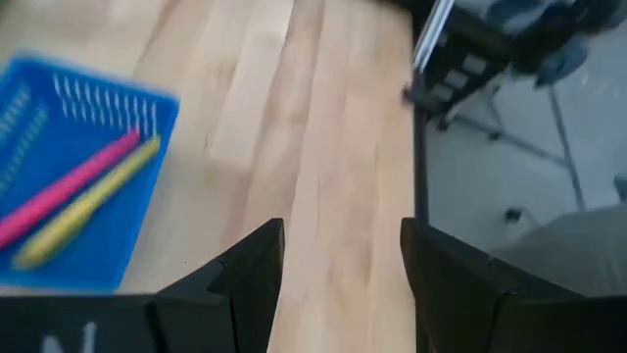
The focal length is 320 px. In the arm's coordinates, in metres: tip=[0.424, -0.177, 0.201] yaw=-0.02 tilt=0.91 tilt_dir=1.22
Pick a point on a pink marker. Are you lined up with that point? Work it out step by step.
Pink marker: pixel (24, 217)
Going straight down, the gripper lands at: (238, 304)
Error right in the picture ≈ -0.161 m
Error up in the picture ≈ 0.049 m
Picture right, in the arm's axes = (cos(yaw), sin(yaw)) = (cos(-0.02), sin(-0.02)) = (1.000, -0.020)
Picture up, in the arm's axes = (-sin(yaw), cos(yaw)) = (0.020, 1.000)
Move = error right · picture right + error up · picture up = -0.161 · (1.000, -0.020) + 0.049 · (0.020, 1.000) = (-0.160, 0.052) m
Goal = tip + move = (0.424, -0.177) + (-0.160, 0.052) = (0.264, -0.125) m
Distance to move = √((-0.160)² + 0.052²) = 0.168 m
Lined up (within 0.02 m)? 0.168 ≥ 0.02, so no
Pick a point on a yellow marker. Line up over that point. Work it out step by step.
Yellow marker: pixel (51, 239)
Going straight down, the gripper lands at: (238, 304)
Error right in the picture ≈ -0.142 m
Error up in the picture ≈ 0.035 m
Picture right, in the arm's axes = (cos(yaw), sin(yaw)) = (cos(-0.02), sin(-0.02)) = (1.000, -0.020)
Picture up, in the arm's axes = (-sin(yaw), cos(yaw)) = (0.020, 1.000)
Move = error right · picture right + error up · picture up = -0.142 · (1.000, -0.020) + 0.035 · (0.020, 1.000) = (-0.141, 0.038) m
Goal = tip + move = (0.424, -0.177) + (-0.141, 0.038) = (0.283, -0.139) m
Distance to move = √((-0.141)² + 0.038²) = 0.146 m
Lined up already (within 0.02 m)? 0.146 ≥ 0.02, so no
